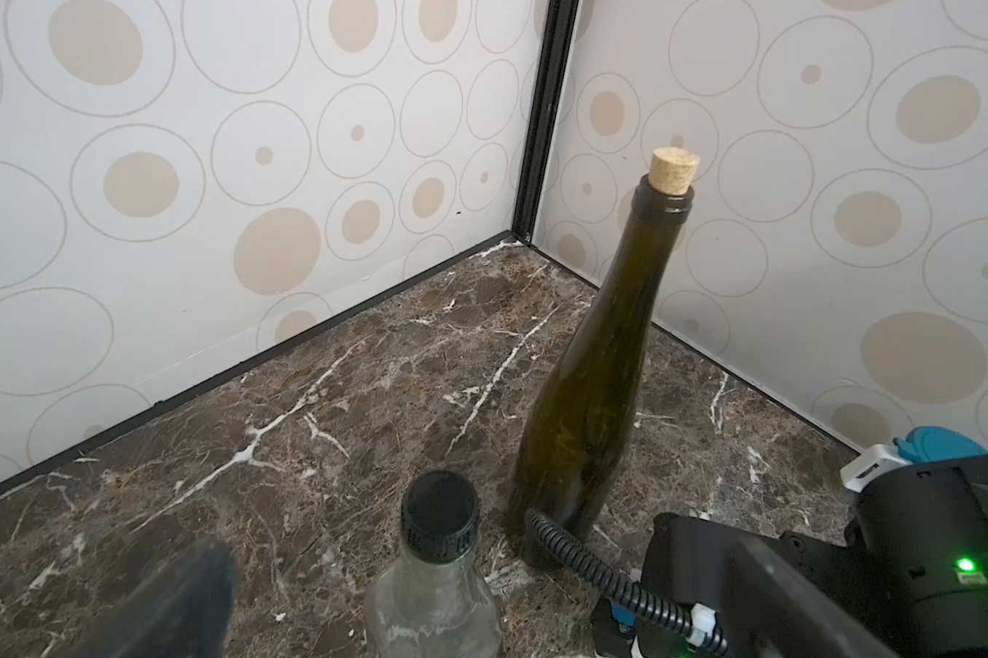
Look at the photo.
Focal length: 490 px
Quick one: is the black cap leftward of the tool tip? True or false?
Answer:
true
How far left/right must the TCP travel to sit in line with the dark green corked wine bottle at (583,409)?
Answer:
right: 0.07m
How should the TCP move, along its own three axes, to reach the cork?
Answer:
right: 0.10m; up: 0.03m; forward: 0.17m
How far away along the pointing direction is the dark green corked wine bottle from the gripper fingertips?
Answer:
0.19m
